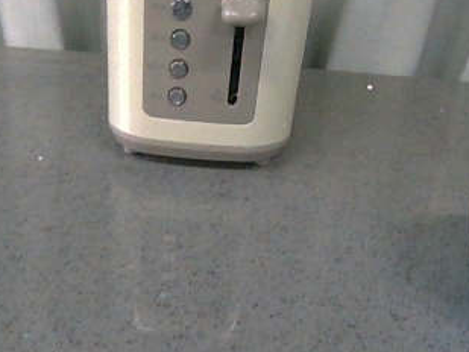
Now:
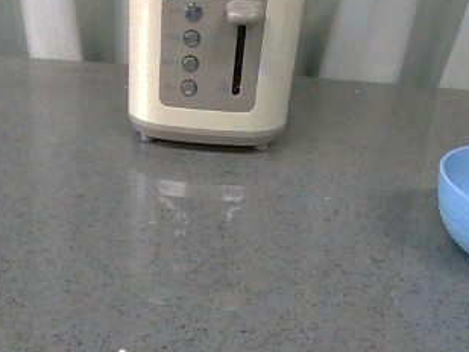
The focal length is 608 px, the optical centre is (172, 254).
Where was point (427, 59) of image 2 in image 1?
[447, 49]
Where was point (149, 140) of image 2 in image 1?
[133, 153]
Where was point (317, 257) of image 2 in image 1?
[328, 314]
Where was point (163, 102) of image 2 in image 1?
[147, 112]
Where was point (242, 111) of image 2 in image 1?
[239, 123]
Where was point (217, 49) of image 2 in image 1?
[211, 52]
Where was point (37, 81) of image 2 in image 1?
[11, 75]
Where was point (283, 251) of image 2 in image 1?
[286, 305]
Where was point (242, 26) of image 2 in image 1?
[239, 27]
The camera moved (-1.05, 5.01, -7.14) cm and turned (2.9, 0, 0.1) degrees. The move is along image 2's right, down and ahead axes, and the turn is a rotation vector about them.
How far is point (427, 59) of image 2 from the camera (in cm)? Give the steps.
Same point in image 1: (447, 49)
Lens distortion: small
With the camera's turn undone = (447, 49) rotated by (-2.9, 0, -0.1) degrees = (442, 82)
Parallax in y = 82 - 59 = 23 px
Pixels from centre = 82 - 254 = -172 px
Depth = (focal length · move down - pixels from centre · move ahead) / parallax = (608 · 5.01 - (-172) · (-7.14)) / 23 = (3046.08 - 1228.08) / 23 = 1818 / 23 = 79.0 cm
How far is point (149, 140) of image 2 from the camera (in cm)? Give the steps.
Same point in image 1: (133, 153)
Lens distortion: small
With the camera's turn undone = (133, 153) rotated by (-2.9, 0, -0.1) degrees = (133, 184)
Parallax in y = 184 - 140 = 44 px
Pixels from centre = 184 - 254 = -70 px
Depth = (focal length · move down - pixels from centre · move ahead) / parallax = (608 · 5.01 - (-70) · (-7.14)) / 44 = (3046.08 - 499.8) / 44 = 2546.28 / 44 = 57.9 cm
